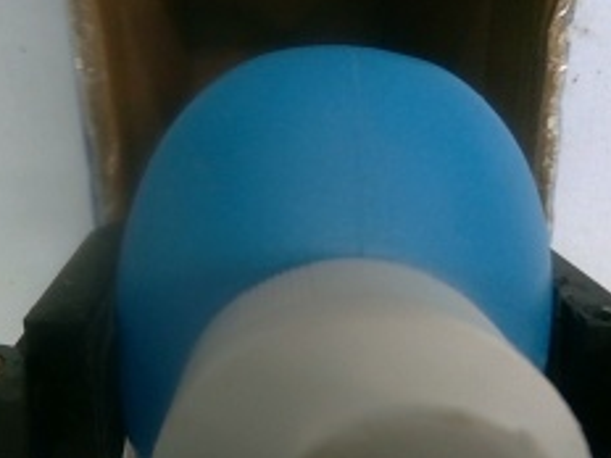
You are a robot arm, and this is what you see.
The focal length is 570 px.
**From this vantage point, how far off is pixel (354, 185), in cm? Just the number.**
7.4

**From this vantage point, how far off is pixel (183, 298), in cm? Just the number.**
7.3

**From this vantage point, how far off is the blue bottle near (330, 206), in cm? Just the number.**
7.3

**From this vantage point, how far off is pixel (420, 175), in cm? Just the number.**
7.7

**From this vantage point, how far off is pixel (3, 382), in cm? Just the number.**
6.3

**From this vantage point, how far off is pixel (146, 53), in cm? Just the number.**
16.2

